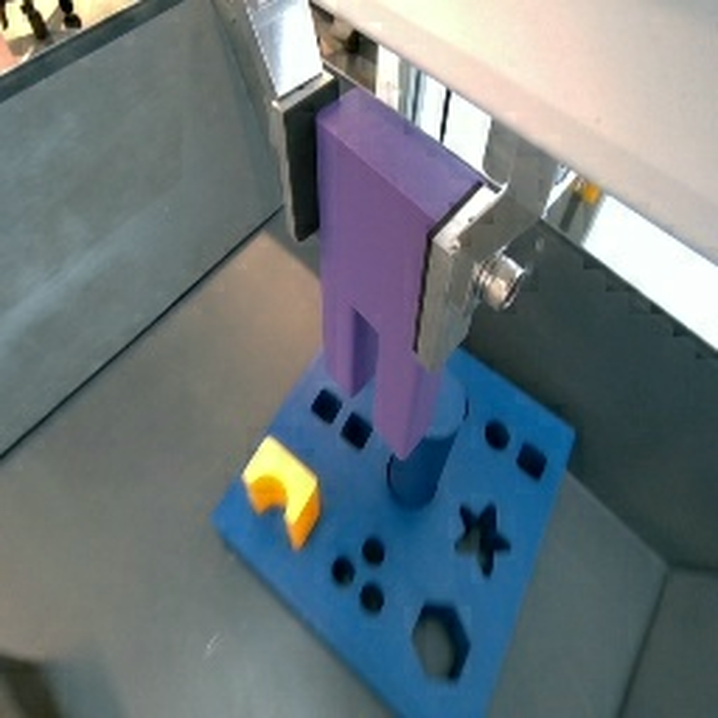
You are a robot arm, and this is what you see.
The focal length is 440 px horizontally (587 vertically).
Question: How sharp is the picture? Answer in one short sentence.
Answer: The picture is a little soft and low in resolution.

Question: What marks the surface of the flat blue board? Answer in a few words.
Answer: Cut-out holes of various shapes

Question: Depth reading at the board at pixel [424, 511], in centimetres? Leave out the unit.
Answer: 35.9

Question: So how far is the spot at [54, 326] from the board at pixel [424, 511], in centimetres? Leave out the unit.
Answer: 38.8

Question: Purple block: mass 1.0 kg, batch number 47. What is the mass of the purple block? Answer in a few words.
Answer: 1.0 kg

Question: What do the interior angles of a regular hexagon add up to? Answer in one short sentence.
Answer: They add up to 720 degrees.

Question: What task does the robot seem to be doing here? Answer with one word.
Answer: Insertion

